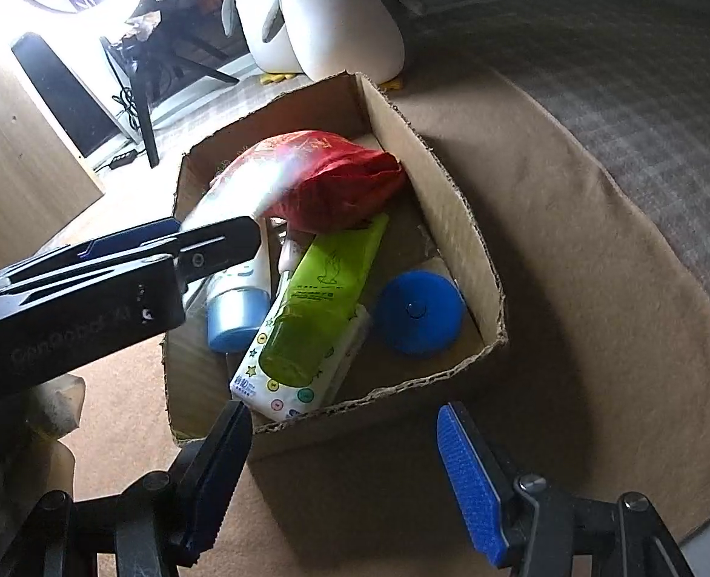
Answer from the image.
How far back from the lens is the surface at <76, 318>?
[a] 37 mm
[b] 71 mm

[b] 71 mm

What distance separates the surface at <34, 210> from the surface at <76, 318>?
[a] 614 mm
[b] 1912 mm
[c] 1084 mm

[a] 614 mm

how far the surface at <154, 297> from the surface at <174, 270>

9 mm

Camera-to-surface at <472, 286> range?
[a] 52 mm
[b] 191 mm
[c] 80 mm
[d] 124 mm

[b] 191 mm

